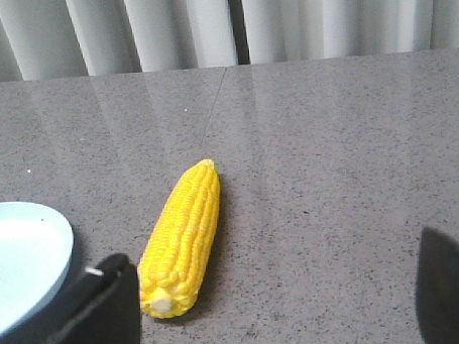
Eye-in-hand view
**Question:** in this photo, which way does the corn have to slide to end up at the plate @ [10, 246]: right or left?
a. right b. left
**Answer:** b

**Question:** After a forward step of 12 inches, would the gripper's fingertips sit short of the corn?
a. No b. Yes
**Answer:** a

